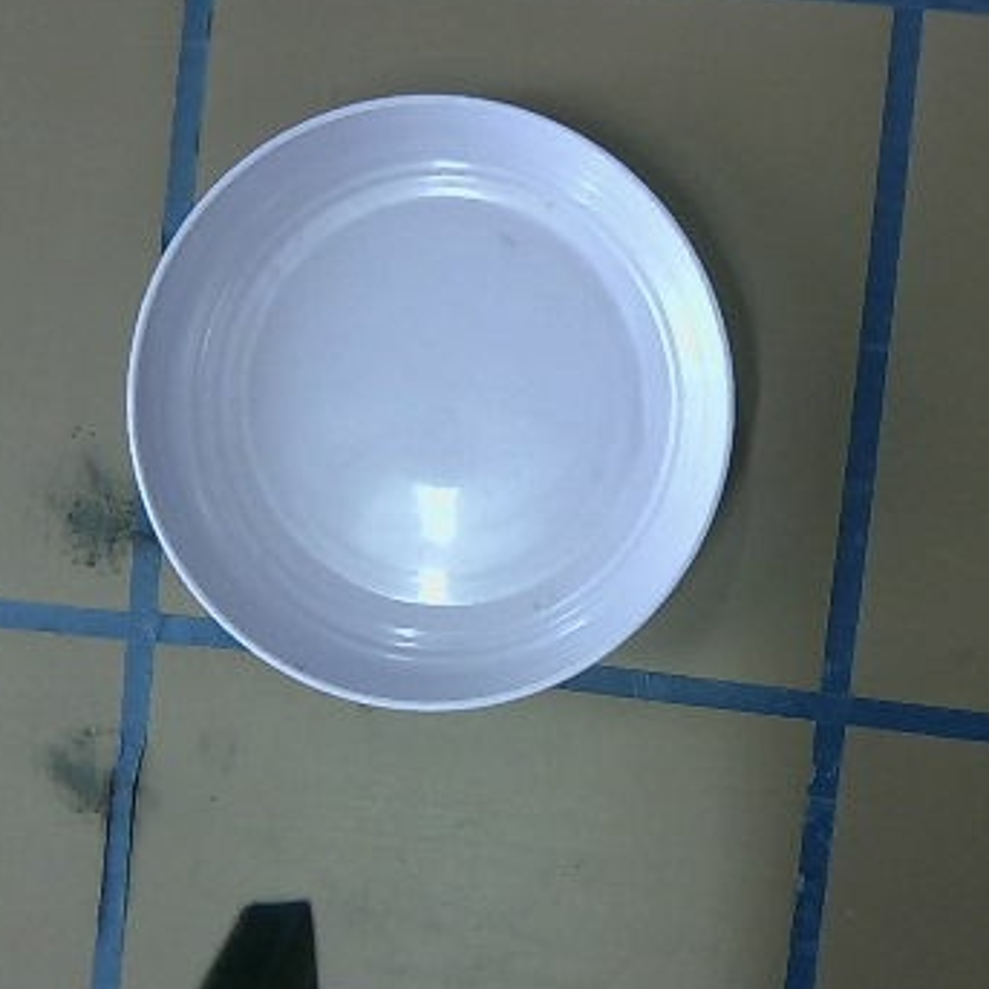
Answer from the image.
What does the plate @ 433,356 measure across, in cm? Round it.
about 20 cm

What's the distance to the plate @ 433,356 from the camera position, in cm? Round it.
about 45 cm

